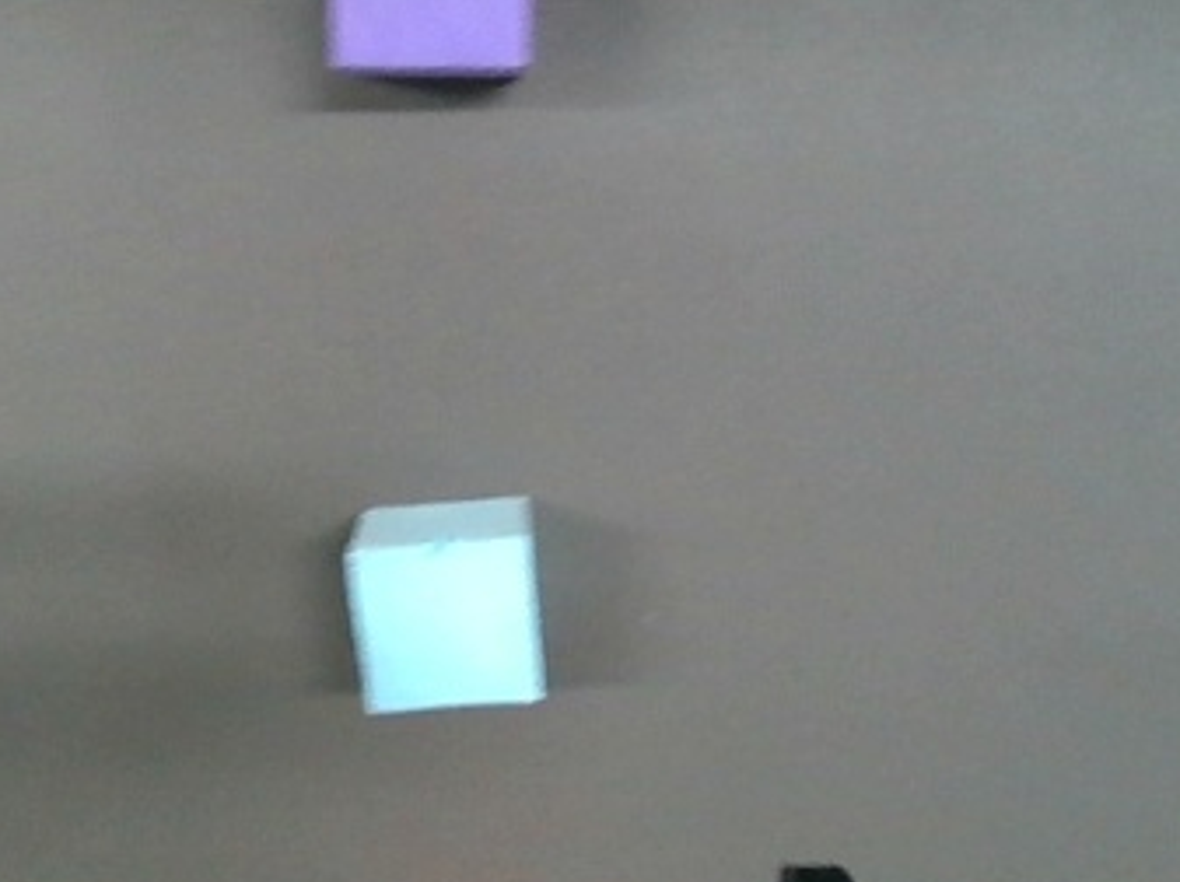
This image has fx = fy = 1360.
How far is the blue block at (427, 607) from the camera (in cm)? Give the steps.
Real span ~ 6.6 cm
Endpoints: (348, 613), (540, 599)
Apparent span = sqrt((540 - 348)**2 + (613 - 599)**2) = 193 px
Distance from the camera = focal length * real span / apparent span = 1360 * 6.6 / 193 = 46.5 cm
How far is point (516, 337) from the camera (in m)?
0.507
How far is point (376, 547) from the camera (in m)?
0.464
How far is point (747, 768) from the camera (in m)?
0.536
